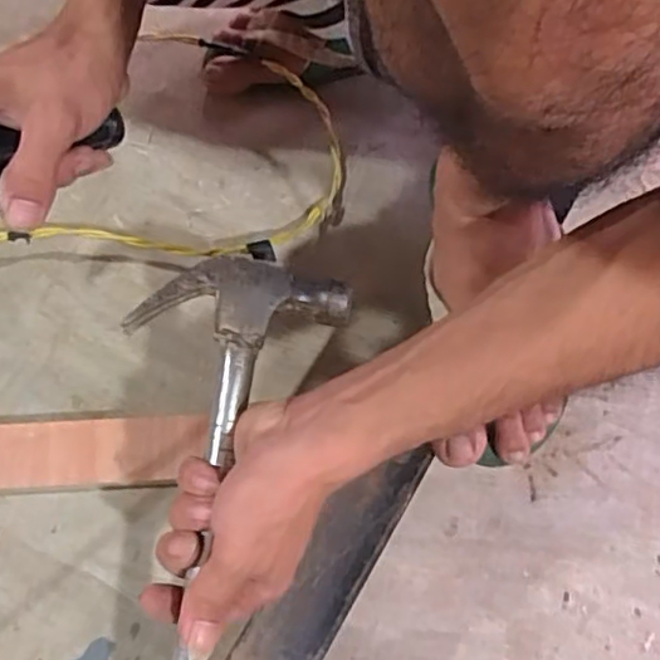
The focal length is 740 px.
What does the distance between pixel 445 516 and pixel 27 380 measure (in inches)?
14.06

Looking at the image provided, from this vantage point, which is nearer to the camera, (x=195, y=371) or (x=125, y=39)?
(x=125, y=39)

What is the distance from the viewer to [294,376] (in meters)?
0.613

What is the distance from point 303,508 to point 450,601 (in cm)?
22.7

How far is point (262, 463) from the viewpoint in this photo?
0.377 m

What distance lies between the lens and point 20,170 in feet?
1.231

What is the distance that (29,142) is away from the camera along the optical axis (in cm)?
37.7

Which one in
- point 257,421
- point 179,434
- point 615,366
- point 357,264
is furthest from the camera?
point 357,264

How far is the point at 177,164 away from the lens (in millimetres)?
681

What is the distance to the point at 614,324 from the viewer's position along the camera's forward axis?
0.350m

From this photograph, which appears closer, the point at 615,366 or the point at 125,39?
the point at 615,366

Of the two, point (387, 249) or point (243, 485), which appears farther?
point (387, 249)

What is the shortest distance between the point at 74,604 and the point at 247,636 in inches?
6.66

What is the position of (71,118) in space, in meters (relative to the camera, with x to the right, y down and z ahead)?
(-0.137, -0.111, 0.386)

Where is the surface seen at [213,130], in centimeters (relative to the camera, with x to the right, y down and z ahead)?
(-11.2, -19.1, 70.2)

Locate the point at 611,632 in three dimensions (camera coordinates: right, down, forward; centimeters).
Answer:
(20.9, 22.5, 55.1)

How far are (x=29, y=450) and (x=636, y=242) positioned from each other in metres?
0.450

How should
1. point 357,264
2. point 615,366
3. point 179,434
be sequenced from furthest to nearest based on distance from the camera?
point 357,264 > point 179,434 > point 615,366

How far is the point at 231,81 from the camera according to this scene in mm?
707

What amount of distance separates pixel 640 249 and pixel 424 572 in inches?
12.33

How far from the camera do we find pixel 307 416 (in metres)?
0.391

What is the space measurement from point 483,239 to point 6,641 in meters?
0.442

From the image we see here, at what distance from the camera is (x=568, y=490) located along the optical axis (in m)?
0.589
